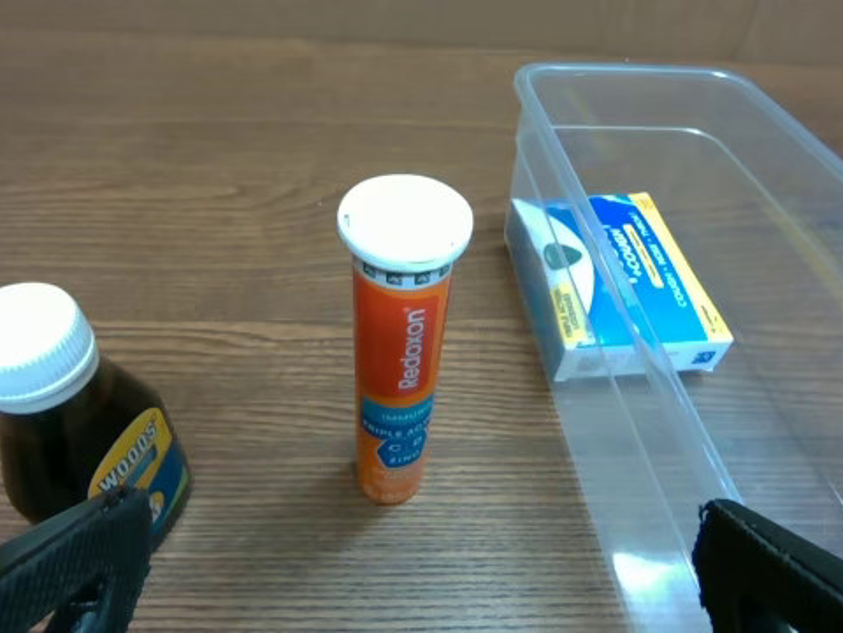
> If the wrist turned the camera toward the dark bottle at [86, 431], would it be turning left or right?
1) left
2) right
1
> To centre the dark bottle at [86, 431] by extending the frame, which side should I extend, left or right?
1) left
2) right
1
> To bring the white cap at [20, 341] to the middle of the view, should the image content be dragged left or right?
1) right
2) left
1
